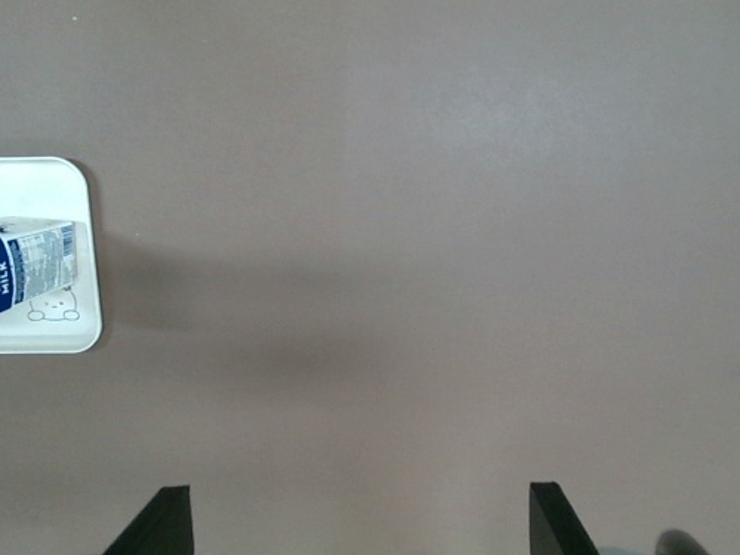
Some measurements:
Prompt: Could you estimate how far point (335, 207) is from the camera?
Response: 636mm

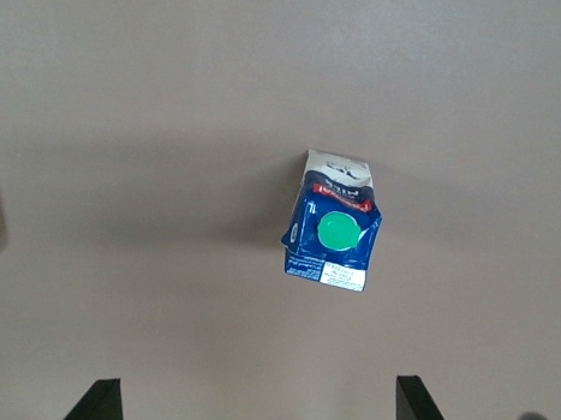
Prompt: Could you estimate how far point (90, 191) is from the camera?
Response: 603mm

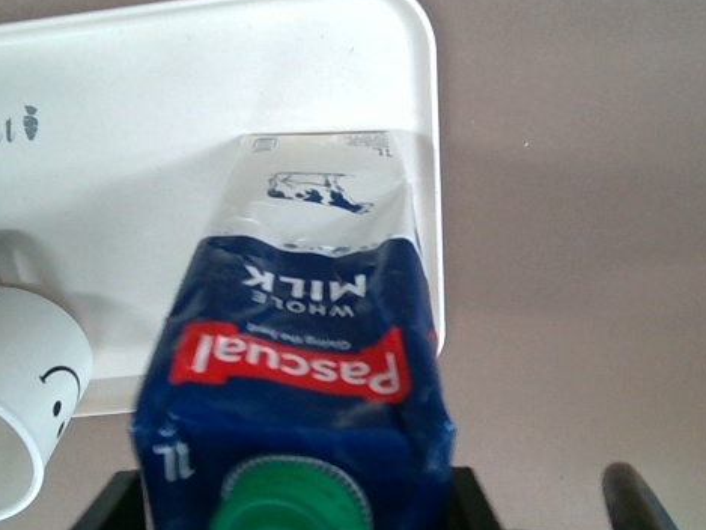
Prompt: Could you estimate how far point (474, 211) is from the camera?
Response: 312mm

